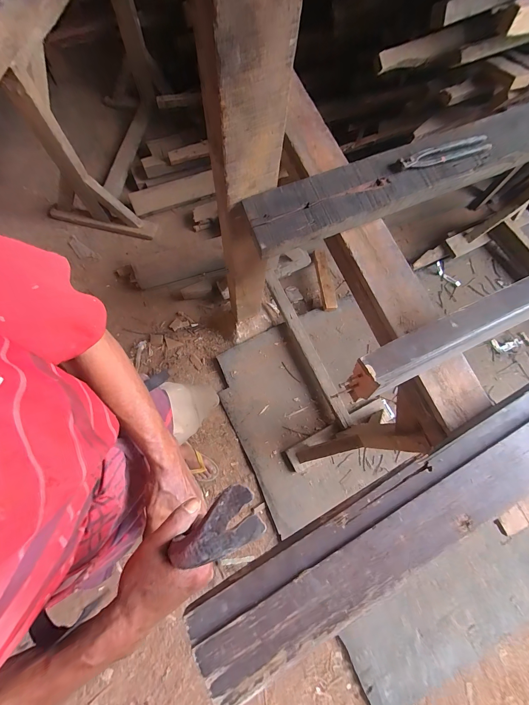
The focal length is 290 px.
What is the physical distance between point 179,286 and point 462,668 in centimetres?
190.8

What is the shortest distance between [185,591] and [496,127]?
3.327 feet

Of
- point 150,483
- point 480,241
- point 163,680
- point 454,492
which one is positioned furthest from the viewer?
point 480,241

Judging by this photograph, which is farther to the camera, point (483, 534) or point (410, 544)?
point (483, 534)

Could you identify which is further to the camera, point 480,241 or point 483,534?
point 480,241

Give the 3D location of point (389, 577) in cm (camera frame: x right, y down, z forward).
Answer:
(19.3, 34.7, 44.5)

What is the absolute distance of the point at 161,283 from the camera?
1.437 meters

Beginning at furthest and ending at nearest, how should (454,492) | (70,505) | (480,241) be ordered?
1. (480,241)
2. (454,492)
3. (70,505)

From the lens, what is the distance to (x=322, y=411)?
126.2 cm

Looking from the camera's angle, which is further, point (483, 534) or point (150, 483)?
point (483, 534)

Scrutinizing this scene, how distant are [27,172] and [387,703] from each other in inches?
108.53

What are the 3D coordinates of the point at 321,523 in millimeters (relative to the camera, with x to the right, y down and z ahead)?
(96, 288, 487)

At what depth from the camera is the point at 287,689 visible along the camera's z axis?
3.467ft

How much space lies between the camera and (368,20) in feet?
3.489

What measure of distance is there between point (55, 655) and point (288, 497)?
1.003 metres

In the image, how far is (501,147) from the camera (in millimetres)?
634

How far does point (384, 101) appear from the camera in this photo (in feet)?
4.435

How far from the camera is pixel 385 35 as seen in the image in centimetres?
111.2

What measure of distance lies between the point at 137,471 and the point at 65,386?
0.250 m

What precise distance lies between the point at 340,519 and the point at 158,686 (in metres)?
1.189

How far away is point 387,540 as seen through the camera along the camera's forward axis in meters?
0.459

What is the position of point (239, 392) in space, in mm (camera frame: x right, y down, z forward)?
(-110, 176, 1276)

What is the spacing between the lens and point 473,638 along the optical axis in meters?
1.039
